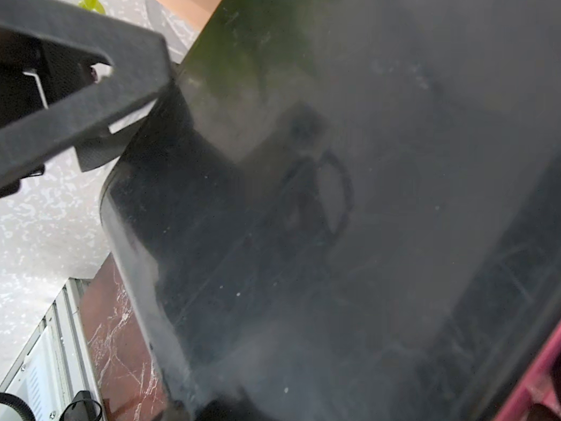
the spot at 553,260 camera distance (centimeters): 5.8
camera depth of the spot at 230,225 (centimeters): 12.4
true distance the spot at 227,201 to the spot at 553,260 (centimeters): 9.9
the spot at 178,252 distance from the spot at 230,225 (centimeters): 2.5
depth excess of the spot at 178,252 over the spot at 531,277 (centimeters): 7.8
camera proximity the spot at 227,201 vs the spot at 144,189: spot at 227,201
